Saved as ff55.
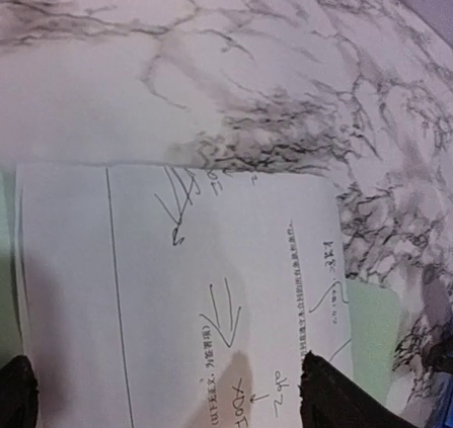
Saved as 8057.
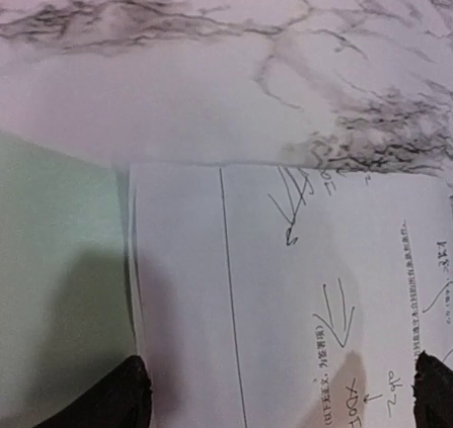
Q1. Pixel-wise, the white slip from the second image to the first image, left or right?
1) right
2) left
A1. 2

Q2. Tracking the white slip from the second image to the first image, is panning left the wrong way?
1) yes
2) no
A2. 2

